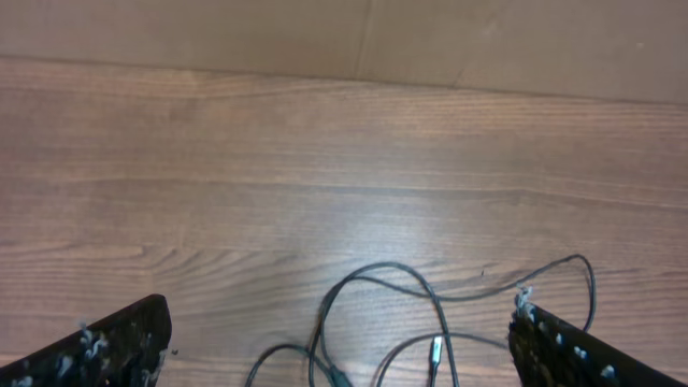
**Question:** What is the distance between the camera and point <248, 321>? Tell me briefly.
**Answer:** It's roughly 408mm from the lens.

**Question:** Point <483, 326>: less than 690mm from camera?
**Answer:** Yes.

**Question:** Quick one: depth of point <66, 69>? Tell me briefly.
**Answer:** 487mm, roughly.

